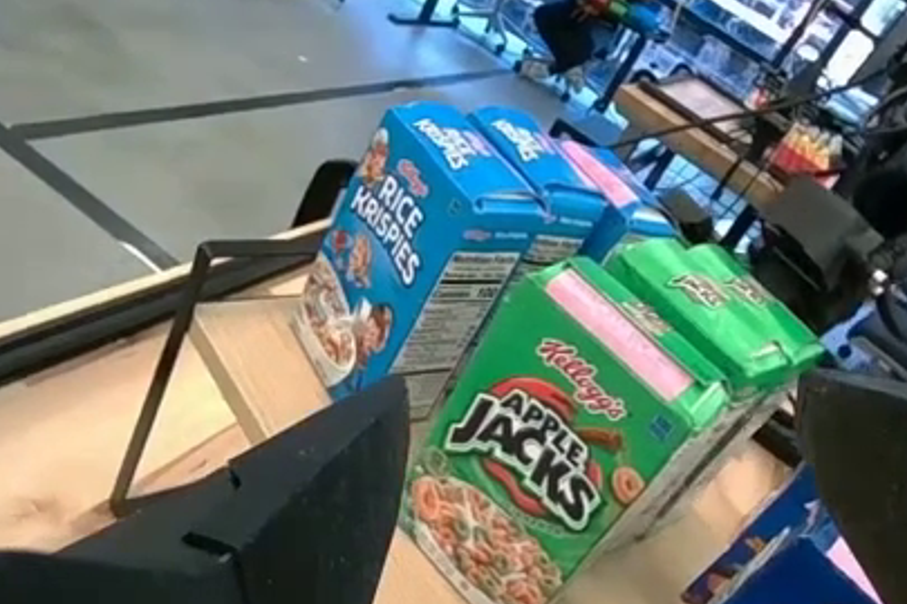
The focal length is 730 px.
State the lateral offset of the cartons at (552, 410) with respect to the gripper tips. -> Roughly 0.5 cm to the left.
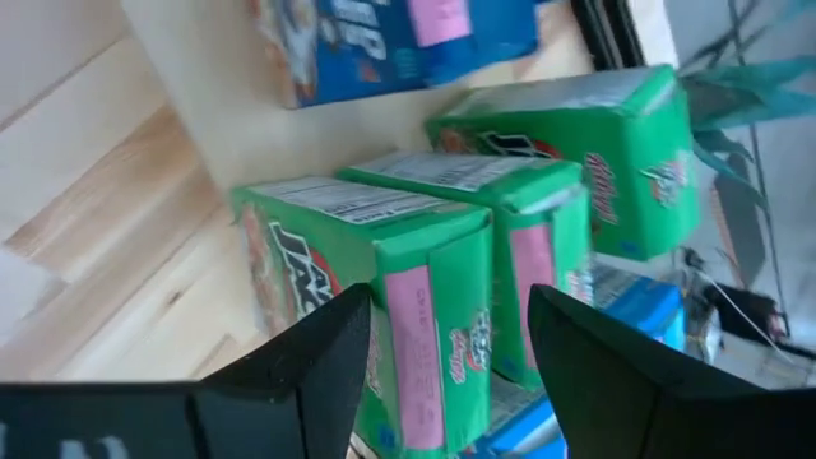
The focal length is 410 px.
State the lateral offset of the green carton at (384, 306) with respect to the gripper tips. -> Roughly 1.7 cm to the left.
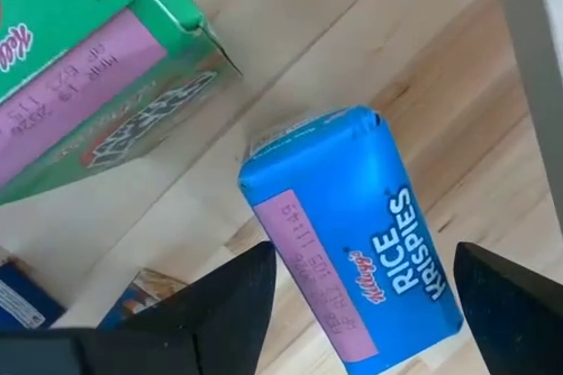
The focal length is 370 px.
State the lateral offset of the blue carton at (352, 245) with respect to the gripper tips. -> Roughly 0.5 cm to the left.
